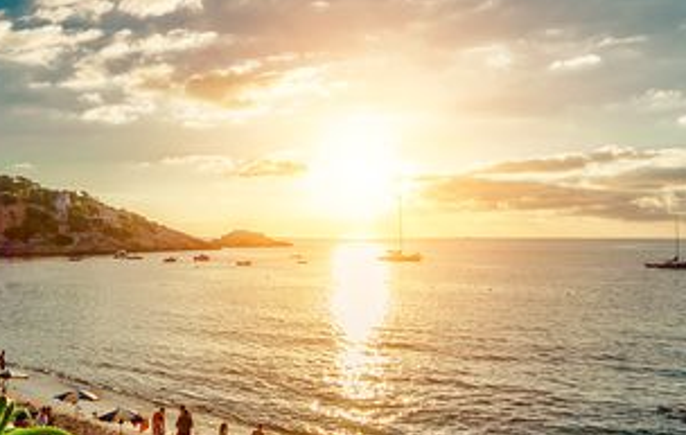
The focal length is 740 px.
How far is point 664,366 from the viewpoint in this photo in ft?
172

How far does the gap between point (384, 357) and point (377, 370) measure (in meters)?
5.65

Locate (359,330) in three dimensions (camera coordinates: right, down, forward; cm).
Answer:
(116, 1025, 6747)

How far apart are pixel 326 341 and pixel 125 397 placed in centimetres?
2569

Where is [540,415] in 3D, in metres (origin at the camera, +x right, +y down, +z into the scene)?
(8.69, 9.28, 36.33)

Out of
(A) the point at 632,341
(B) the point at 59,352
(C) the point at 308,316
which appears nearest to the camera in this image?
(B) the point at 59,352

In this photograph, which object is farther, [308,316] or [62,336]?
[308,316]

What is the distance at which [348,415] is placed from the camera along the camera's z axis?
34.6 meters

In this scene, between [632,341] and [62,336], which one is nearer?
[62,336]

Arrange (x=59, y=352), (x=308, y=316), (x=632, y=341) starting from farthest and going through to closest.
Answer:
(x=308, y=316) → (x=632, y=341) → (x=59, y=352)

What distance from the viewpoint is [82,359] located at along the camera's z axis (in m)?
45.2

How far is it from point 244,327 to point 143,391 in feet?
91.7

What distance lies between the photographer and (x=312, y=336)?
202ft

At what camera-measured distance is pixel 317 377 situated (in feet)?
143

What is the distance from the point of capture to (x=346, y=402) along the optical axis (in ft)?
123

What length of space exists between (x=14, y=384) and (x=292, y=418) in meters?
15.1

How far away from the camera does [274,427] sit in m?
31.9

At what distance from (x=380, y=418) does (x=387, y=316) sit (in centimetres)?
4516

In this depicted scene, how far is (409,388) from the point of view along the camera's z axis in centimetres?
4141

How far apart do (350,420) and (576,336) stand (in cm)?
3676

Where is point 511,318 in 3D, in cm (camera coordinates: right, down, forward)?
(1565, 1029, 7760)

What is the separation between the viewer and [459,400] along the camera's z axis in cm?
3892
